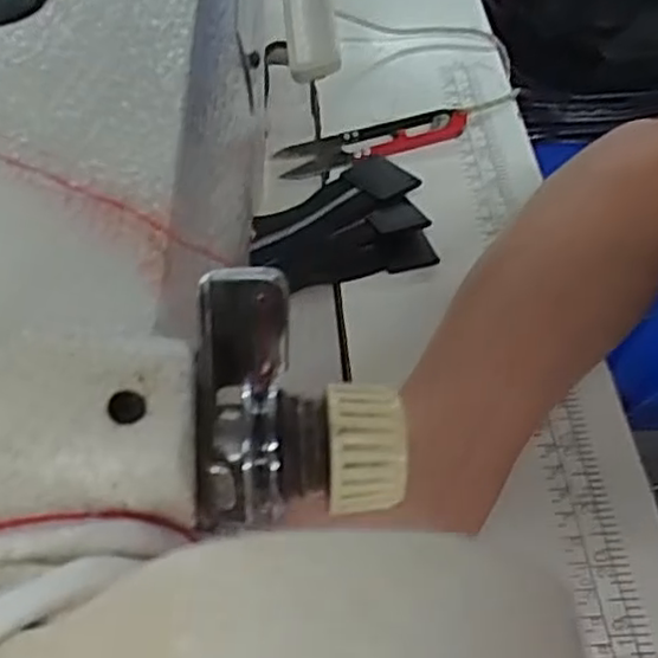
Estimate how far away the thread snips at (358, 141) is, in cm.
42.1
